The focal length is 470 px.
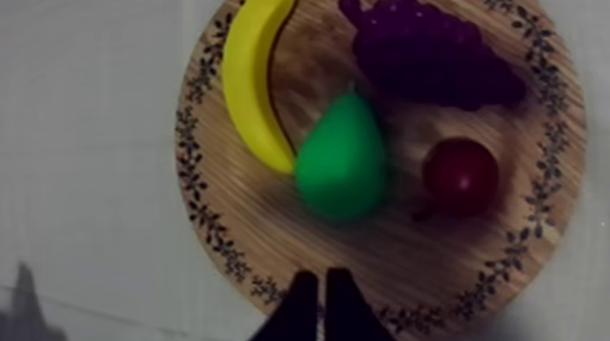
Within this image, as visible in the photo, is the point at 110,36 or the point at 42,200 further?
the point at 42,200

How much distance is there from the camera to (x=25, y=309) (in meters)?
0.47

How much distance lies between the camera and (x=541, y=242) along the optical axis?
274 mm

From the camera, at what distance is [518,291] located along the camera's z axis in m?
0.28

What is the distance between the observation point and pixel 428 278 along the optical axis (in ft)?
1.00

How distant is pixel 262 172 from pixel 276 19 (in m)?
0.11

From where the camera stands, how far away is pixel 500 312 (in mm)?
294

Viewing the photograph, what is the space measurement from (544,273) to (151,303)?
329 mm

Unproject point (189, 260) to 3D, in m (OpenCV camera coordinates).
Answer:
(-0.098, 0.075, 0.379)

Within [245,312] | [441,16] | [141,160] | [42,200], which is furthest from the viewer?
[42,200]

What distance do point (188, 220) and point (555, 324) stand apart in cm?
29.7

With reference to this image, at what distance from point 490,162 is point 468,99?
0.132 feet

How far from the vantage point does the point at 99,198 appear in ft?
1.36

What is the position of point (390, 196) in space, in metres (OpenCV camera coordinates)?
(0.059, 0.018, 0.317)

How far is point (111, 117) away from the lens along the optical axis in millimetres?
405

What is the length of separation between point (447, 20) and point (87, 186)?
353mm

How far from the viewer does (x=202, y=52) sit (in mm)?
358

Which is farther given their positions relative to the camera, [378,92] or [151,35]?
[151,35]

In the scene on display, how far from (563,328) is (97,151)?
16.69 inches

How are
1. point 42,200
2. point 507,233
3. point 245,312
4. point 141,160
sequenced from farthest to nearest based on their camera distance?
point 42,200 → point 141,160 → point 245,312 → point 507,233

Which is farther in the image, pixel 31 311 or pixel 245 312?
pixel 31 311

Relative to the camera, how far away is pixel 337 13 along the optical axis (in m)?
0.33

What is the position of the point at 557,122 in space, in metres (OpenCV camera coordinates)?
(0.163, -0.032, 0.268)
